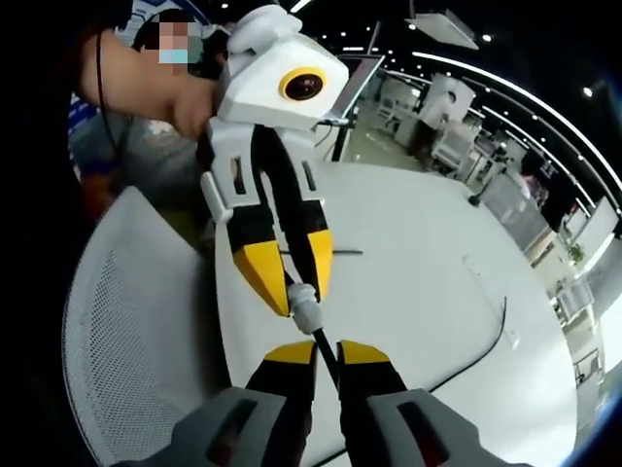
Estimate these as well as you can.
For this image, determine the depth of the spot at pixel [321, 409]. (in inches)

Approx. 7.8 inches

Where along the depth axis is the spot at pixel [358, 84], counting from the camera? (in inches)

Approx. 18.1 inches

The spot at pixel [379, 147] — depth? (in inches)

Approx. 124.7 inches

